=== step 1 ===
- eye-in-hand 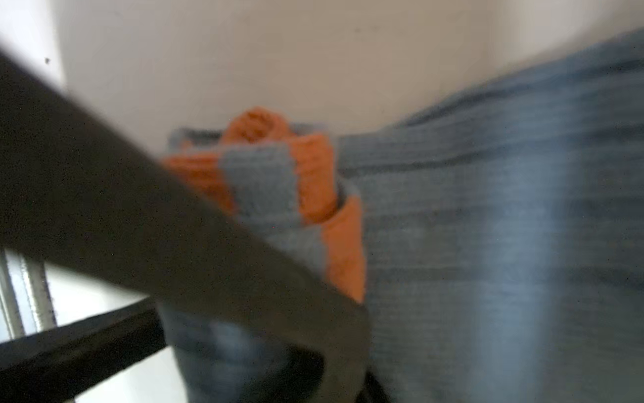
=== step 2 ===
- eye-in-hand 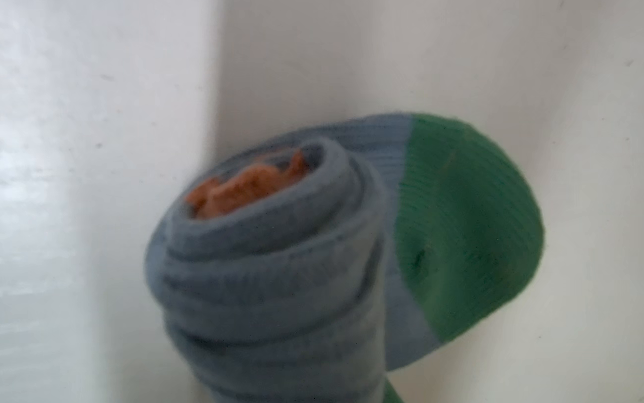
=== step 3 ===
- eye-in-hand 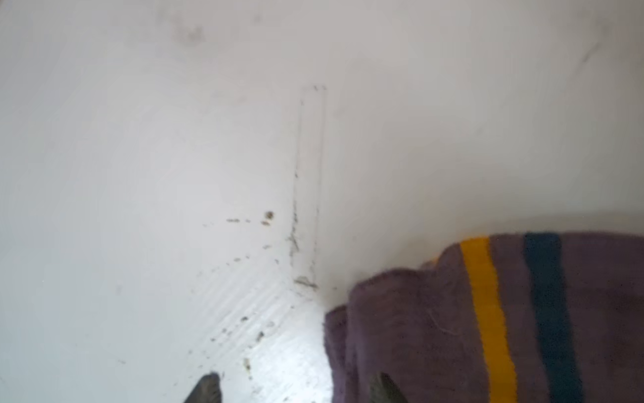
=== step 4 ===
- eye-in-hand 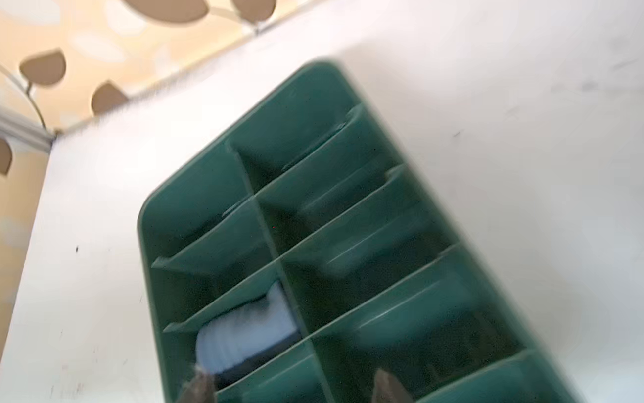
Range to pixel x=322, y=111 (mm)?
Approximately 318 mm
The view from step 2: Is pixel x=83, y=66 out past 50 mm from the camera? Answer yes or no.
Yes
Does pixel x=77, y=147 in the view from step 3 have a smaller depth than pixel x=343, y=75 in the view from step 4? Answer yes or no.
Yes
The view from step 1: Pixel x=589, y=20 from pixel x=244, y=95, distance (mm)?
Approximately 72 mm
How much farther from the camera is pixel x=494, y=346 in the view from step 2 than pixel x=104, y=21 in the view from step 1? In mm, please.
87 mm
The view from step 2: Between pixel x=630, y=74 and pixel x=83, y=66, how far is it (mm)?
Approximately 179 mm
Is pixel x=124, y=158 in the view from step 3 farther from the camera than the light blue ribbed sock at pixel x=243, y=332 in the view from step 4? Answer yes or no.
No
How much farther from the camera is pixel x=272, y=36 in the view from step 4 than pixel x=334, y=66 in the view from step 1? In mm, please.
369 mm
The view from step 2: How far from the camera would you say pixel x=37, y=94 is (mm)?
Approximately 58 mm
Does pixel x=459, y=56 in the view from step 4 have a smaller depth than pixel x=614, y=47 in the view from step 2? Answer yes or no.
No
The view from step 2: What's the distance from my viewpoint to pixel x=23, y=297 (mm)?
Approximately 70 mm
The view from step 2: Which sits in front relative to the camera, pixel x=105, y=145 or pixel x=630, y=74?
Pixel x=105, y=145
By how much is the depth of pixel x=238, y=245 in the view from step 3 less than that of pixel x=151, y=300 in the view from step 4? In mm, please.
126 mm
